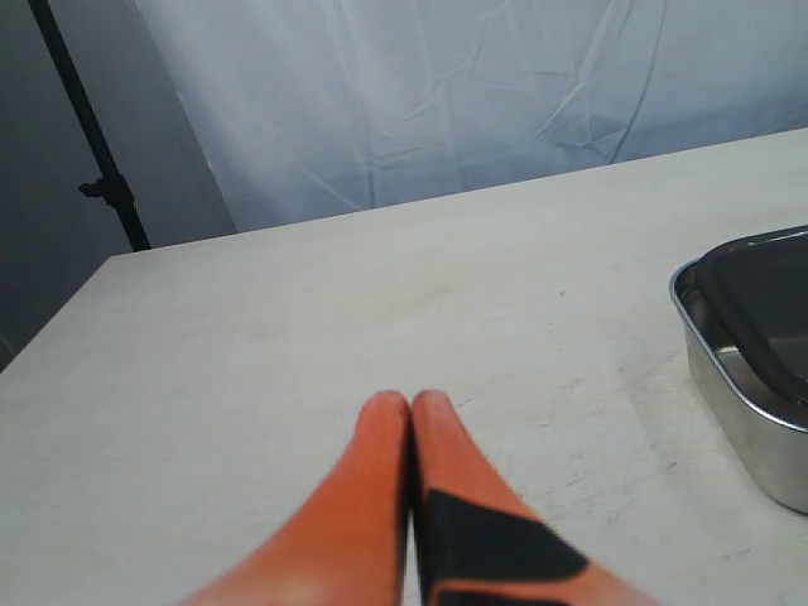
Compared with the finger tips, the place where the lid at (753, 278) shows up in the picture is higher.
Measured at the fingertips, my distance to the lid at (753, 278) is 33 centimetres.
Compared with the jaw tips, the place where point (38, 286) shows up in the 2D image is higher.
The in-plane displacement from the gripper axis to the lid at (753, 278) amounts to 21 centimetres to the right and 6 centimetres down.
